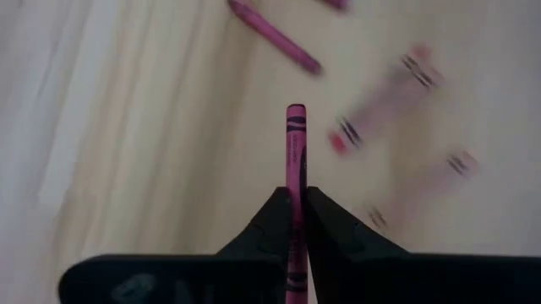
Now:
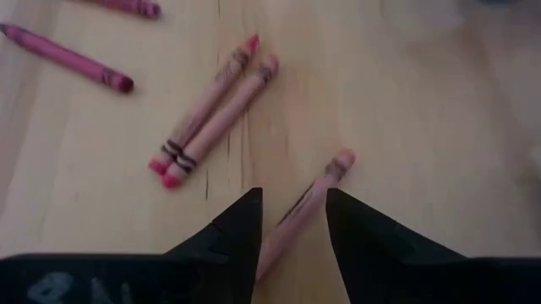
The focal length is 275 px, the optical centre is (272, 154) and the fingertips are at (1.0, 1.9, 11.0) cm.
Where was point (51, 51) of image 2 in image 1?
[264, 29]
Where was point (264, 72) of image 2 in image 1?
[424, 78]
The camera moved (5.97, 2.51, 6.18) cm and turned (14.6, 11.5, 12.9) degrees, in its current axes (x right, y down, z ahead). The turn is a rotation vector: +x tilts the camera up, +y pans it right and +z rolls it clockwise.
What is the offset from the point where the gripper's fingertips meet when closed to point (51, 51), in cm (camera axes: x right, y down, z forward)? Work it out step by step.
Same point in image 1: (264, 29)
Lens distortion: small
Corrected for the turn = (264, 29) rotated by (-14.6, -11.5, -12.9) degrees = (191, 114)
Disparity in x = 191 - 51 = 140 px
Pixels from centre = 191 - 272 = -81 px
Depth = (focal length × move right - pixels from centre × move ahead) / disparity = (275 × 5.97 - (-81) × 6.18) / 140 = (1641.75 - (-500.58)) / 140 = 2142.33 / 140 = 15.3 cm
Right of the camera ≈ -12.5 cm
Down from the camera ≈ -5.9 cm
From the fingertips = (right, down, depth) - fingertips = (-12.5, -5.9, 15.3) - (1.0, 1.9, 11.0) = (-13.5, -7.8, 4.3) cm
Between the fingers? no
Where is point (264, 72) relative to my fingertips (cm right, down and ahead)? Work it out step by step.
Same point in image 1: (424, 78)
Lens distortion: small
Corrected for the turn = (424, 78) rotated by (-14.6, -11.5, -12.9) degrees = (343, 130)
Disparity in x = 343 - 264 = 79 px
Pixels from centre = 343 - 272 = 71 px
Depth = (focal length × move right - pixels from centre × move ahead) / disparity = (275 × 5.97 - 71 × 6.18) / 79 = (1641.75 - 438.78) / 79 = 1202.97 / 79 = 15.2 cm
Right of the camera = (x - centre x) × depth / focal length = (264 - 272) × 15.2 / 275 = -0.4 cm
Down from the camera = (y - centre y) × depth / focal length = (72 - 154) × 15.2 / 275 = -4.5 cm
From the fingertips = (right, down, depth) - fingertips = (-0.4, -4.5, 15.2) - (1.0, 1.9, 11.0) = (-1.4, -6.4, 4.2) cm
Between the fingers? no
